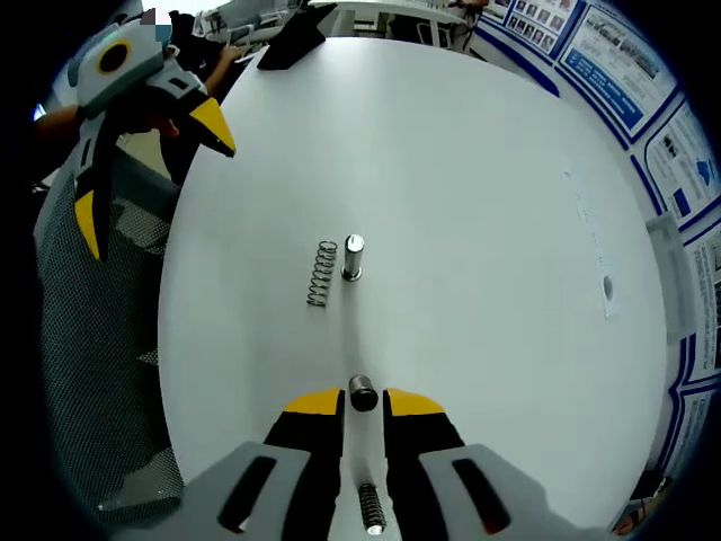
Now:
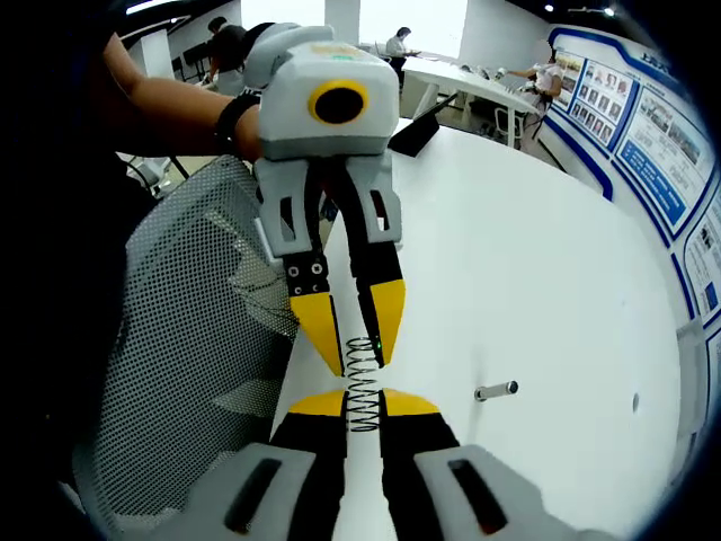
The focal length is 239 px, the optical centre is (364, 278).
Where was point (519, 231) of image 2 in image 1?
[404, 101]
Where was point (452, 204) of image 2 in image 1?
[318, 93]
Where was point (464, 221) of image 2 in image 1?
[329, 104]
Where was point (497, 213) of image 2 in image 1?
[374, 91]
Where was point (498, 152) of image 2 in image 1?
[392, 47]
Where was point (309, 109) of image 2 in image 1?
moved
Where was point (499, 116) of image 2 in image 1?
[422, 30]
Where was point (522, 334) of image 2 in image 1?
[405, 195]
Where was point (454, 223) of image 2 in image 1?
[316, 108]
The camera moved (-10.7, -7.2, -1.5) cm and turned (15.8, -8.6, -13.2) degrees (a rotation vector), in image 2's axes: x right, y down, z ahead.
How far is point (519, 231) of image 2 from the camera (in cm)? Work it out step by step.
Same point in image 1: (404, 101)
Lens distortion: too large to triangulate
Depth ≈ 32.7 cm
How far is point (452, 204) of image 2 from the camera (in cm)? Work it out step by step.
Same point in image 1: (318, 93)
Lens distortion: too large to triangulate
Depth ≈ 34.5 cm
